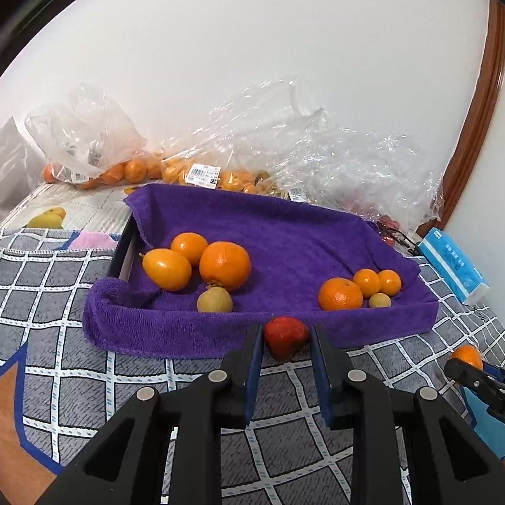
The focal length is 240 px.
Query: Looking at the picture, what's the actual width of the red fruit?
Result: Around 0.020 metres.
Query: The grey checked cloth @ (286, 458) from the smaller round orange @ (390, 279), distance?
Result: Around 0.221 metres.
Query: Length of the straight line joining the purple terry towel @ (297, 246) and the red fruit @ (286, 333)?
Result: Around 0.199 metres.
